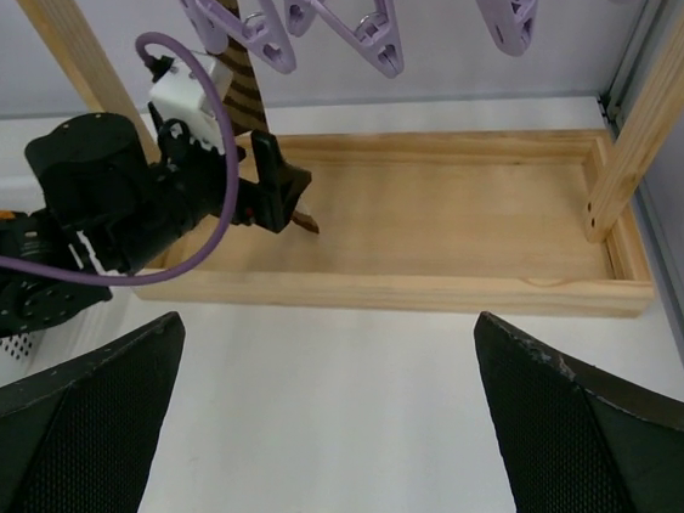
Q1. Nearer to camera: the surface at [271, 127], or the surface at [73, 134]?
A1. The surface at [73, 134].

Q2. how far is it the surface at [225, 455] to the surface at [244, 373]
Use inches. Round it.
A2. 3 in.

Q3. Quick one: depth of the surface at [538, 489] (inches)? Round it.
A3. 4 in.

